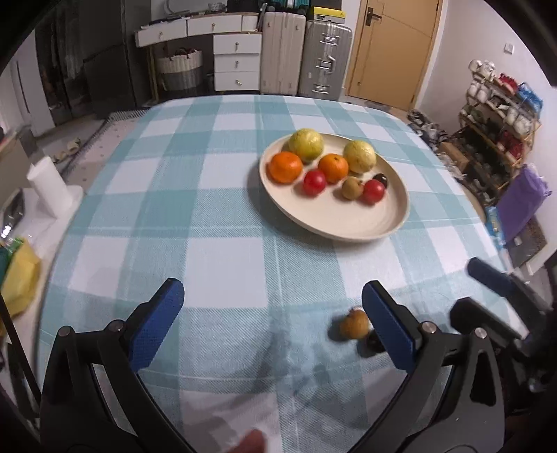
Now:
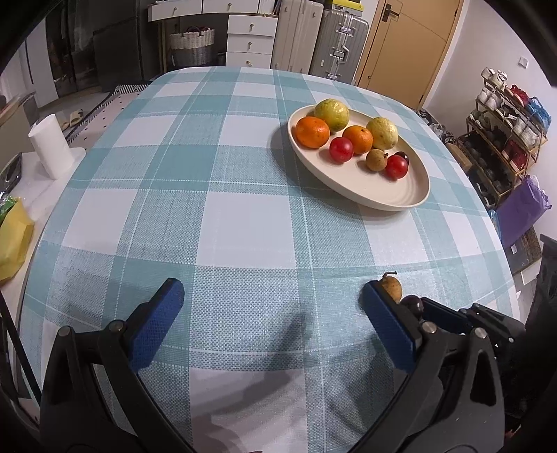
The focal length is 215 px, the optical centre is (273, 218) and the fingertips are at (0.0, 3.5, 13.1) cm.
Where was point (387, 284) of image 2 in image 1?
[353, 318]
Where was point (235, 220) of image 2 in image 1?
[213, 265]
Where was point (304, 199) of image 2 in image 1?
[277, 239]
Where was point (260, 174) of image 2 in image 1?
[236, 216]
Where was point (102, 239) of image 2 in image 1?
[102, 284]
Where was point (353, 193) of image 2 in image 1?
[322, 231]
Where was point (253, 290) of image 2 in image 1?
[231, 327]
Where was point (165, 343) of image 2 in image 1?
[159, 370]
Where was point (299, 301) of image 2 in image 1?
[270, 336]
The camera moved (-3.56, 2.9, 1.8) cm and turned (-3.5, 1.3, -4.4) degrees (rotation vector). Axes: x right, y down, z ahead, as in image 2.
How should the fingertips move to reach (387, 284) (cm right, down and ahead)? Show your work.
In image 1: (353, 318)
Lens distortion: too large to triangulate
Estimated depth ≈ 15.7 cm
Right of the camera ≈ 9.7 cm
Down from the camera ≈ 5.6 cm
From the fingertips = (right, down, depth) − fingertips = (9.7, 5.6, 15.7) − (0.0, 3.5, 13.1) = (9.7, 2.1, 2.6) cm
Between the fingers? no
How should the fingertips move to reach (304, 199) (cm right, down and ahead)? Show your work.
In image 1: (277, 239)
Lens distortion: small
Without the rotation = (277, 239) rotated by (3.5, -1.3, 4.4) degrees = (271, 226)
Disparity in x = 271 − 304 = -33 px
Pixels from centre = 271 − 273 = -2 px
Depth = (focal length × move right − pixels from centre × move ahead) / disparity = (215 × (-3.56) − (-2) × 1.8) / (-33) = (-765.4 − (-3.6)) / (-33) = -761.8 / (-33) = 23.1 cm
Right of the camera = (x − centre x) × depth / focal length = (304 − 273) × 23.1 / 215 = 3.3 cm
Down from the camera = (y − centre y) × depth / focal length = (199 − 218) × 23.1 / 215 = -2.0 cm
From the fingertips = (right, down, depth) − fingertips = (3.3, -2.0, 23.1) − (0.0, 3.5, 13.1) = (3.3, -5.5, 10.0) cm
Between the fingers? no
